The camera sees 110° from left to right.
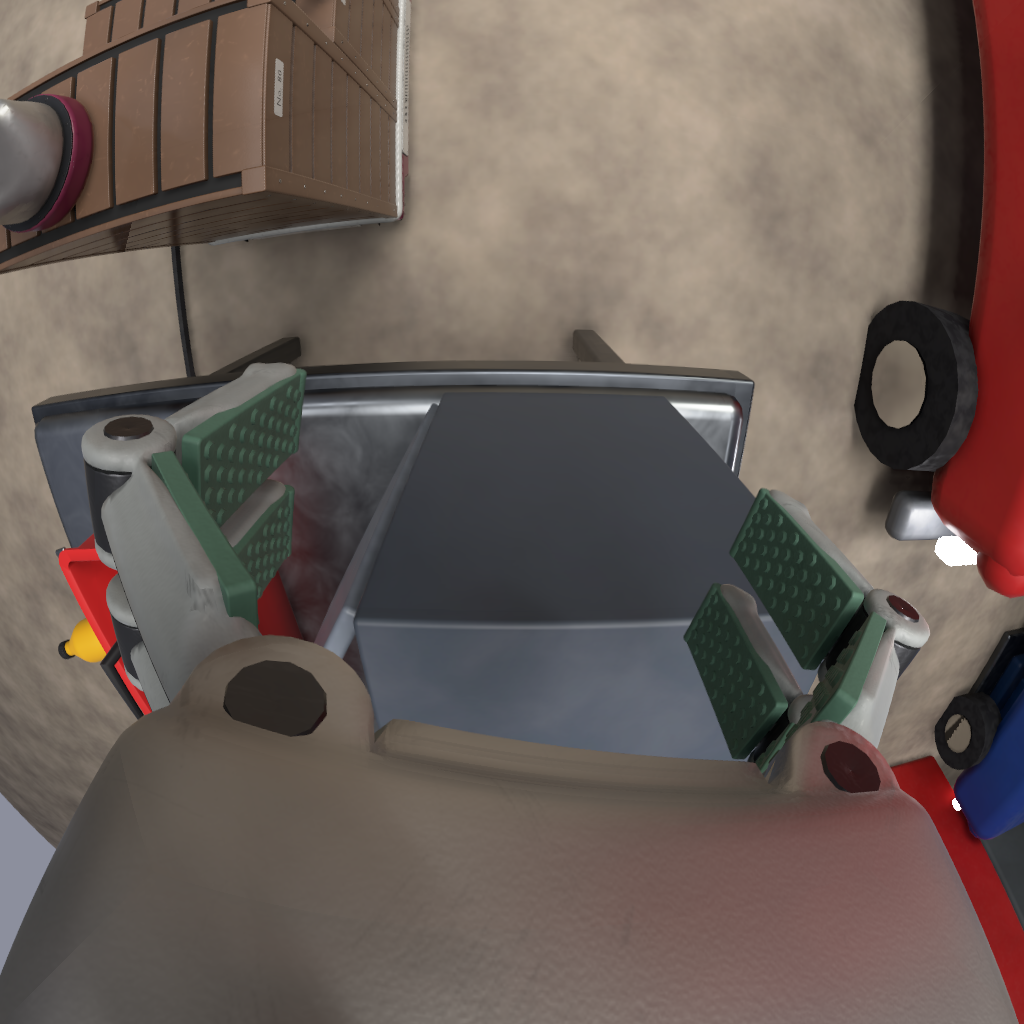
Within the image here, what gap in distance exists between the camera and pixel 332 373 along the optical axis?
20.78 inches

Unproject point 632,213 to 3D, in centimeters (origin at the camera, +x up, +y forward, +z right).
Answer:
(76.0, 118.4, 30.7)

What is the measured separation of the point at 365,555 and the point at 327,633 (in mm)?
46

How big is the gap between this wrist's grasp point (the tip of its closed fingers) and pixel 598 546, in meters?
0.136

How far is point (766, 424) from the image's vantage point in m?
1.454

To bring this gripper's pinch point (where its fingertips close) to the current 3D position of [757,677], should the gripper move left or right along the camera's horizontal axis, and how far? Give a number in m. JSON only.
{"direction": "right", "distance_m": 0.054}

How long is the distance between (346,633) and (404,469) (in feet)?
0.498

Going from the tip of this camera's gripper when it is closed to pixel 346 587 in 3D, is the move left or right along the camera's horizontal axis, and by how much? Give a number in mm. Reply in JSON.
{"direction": "left", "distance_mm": 97}

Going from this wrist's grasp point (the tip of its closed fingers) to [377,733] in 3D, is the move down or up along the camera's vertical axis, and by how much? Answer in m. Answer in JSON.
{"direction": "down", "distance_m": 0.017}

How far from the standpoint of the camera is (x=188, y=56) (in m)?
0.350

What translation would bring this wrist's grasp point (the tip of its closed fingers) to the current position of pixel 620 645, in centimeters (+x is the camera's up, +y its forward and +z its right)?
(-5.3, 8.3, 4.3)

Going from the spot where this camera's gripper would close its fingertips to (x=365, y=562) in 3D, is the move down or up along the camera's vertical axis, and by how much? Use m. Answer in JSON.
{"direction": "down", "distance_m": 0.023}

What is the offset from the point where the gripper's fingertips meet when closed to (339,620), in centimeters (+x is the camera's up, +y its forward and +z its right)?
(-4.6, 9.7, -7.9)

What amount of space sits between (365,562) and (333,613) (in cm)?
7.7

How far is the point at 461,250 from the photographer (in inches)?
48.59

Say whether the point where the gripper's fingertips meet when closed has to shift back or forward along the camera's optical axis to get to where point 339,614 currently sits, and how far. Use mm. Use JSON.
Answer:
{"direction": "forward", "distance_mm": 97}

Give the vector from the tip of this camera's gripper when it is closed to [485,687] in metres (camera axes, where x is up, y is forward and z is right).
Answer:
(-0.075, 0.095, -0.013)

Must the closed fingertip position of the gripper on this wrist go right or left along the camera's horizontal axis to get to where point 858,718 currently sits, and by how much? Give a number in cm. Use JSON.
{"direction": "right", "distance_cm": 4.5}

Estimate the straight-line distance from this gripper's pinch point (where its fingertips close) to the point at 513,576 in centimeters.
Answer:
11.0

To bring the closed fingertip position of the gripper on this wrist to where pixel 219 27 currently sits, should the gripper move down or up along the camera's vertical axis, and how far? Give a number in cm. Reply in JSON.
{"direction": "up", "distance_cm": 52.3}
